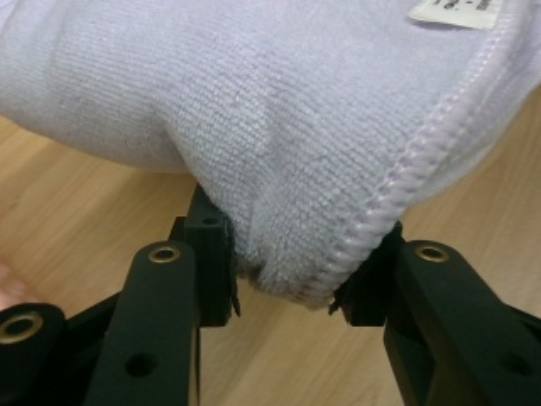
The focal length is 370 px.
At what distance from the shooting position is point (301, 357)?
16.7 centimetres

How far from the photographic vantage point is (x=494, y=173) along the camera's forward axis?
21.0 centimetres

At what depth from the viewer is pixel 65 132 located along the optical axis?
0.120 meters

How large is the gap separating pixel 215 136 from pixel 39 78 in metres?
0.067

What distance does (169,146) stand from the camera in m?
0.101

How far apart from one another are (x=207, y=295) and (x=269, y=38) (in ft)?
0.204

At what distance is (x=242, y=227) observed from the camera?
8.9 centimetres

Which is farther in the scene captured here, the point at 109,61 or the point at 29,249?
the point at 29,249

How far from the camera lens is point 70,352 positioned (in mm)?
62

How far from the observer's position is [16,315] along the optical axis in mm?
60

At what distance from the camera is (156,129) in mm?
98

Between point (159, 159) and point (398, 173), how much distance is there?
2.77 inches

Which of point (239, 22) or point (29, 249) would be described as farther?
point (29, 249)

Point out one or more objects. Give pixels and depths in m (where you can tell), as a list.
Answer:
- towel (232,93): 0.085 m
- bunched stitched hem (401,181): 0.074 m
- small label (455,9)

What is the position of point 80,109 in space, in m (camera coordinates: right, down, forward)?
(-0.056, -0.028, 0.106)

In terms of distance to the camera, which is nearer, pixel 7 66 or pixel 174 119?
pixel 174 119

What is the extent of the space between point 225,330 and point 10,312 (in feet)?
0.409

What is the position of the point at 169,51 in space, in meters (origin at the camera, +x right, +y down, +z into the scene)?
(-0.026, -0.039, 0.092)
